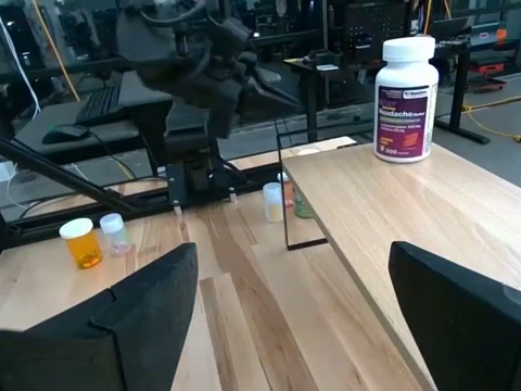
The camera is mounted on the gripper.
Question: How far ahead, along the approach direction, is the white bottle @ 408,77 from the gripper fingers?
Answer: 11.2 inches

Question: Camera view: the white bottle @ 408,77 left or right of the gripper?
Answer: Right

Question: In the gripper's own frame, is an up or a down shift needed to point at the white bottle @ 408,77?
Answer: Up

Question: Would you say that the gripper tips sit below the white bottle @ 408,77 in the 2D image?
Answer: Yes

